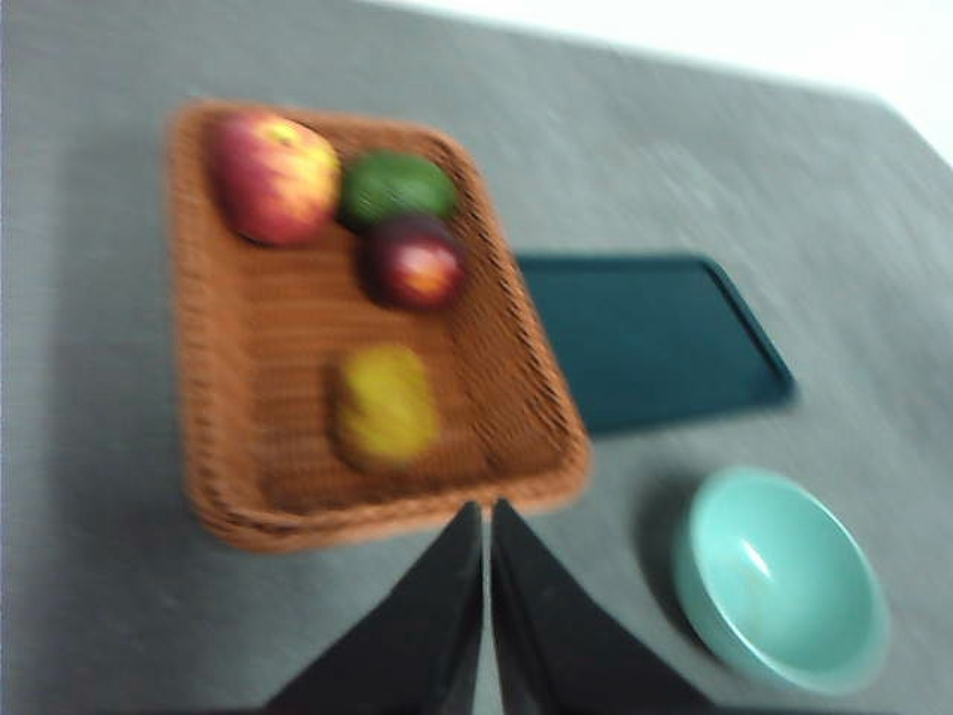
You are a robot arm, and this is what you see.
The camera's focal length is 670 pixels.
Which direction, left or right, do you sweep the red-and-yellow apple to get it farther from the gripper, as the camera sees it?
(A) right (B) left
B
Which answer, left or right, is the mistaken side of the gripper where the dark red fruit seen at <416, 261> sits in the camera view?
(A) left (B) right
B
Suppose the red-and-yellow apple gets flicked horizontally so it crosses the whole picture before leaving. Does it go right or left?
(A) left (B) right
B
